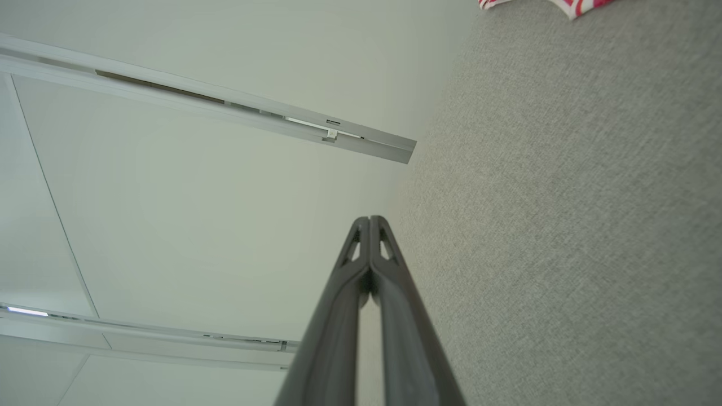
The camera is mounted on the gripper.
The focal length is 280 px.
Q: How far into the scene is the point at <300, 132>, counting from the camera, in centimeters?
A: 74.1
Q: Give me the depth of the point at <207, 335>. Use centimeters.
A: 124.6
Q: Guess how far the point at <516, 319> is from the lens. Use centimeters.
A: 18.0
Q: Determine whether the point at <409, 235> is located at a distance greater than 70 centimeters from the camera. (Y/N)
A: N
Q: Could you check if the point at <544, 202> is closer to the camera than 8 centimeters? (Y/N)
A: N
